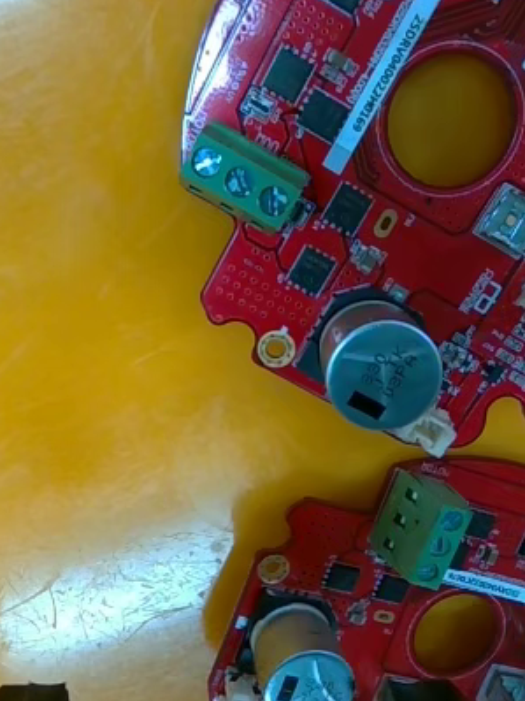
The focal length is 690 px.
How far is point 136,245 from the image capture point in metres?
0.109

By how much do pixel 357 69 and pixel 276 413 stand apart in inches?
2.25

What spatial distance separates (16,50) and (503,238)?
7.6 centimetres

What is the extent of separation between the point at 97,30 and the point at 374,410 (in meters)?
0.066

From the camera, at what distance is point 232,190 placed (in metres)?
0.092

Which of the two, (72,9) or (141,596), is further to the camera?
(141,596)

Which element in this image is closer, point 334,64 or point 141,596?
point 334,64

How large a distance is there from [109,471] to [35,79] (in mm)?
65

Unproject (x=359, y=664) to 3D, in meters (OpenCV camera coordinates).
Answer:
(0.019, 0.063, 0.136)

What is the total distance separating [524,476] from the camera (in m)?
0.133

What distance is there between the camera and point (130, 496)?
0.411ft

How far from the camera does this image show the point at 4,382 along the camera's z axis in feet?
0.374

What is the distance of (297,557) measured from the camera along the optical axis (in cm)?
12.9

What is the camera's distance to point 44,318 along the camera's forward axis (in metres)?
0.111

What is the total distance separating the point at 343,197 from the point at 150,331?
0.038m

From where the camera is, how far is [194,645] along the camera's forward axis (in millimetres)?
140

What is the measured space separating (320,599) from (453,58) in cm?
9.5

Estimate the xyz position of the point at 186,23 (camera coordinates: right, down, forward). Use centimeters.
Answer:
(-1.1, -4.6, 9.9)

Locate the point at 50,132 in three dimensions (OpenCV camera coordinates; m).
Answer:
(-0.031, -0.032, 0.102)

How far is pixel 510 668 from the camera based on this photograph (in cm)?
14.3
